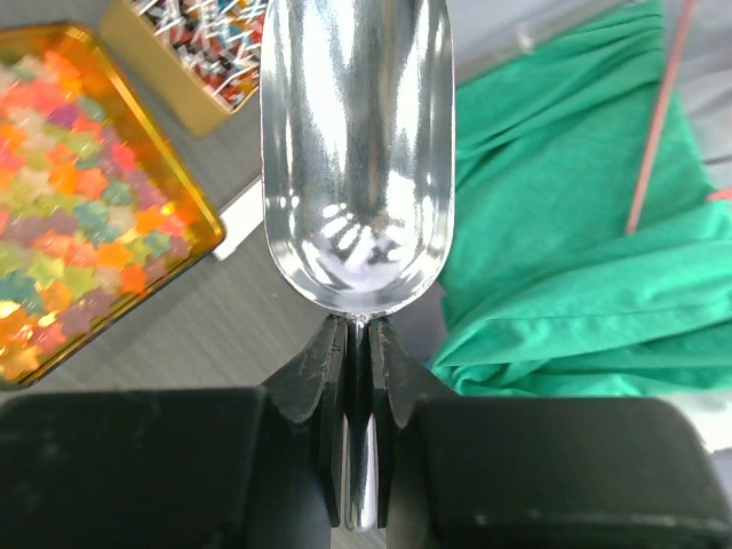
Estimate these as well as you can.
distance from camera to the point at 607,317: 29.3 centimeters
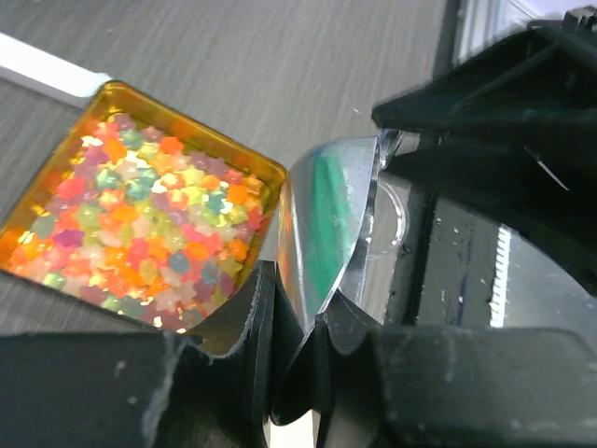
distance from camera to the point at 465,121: 15.3 centimeters
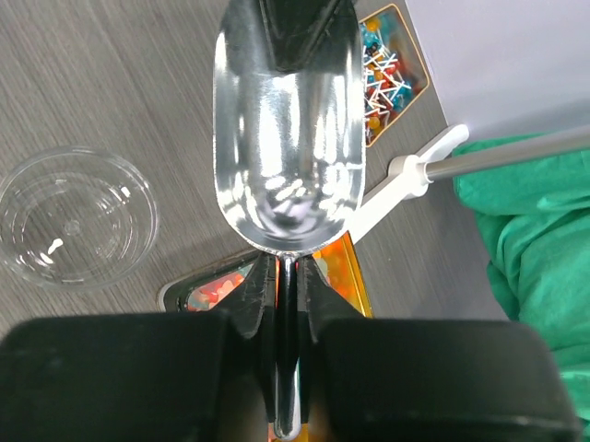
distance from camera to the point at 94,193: 25.7 centimeters
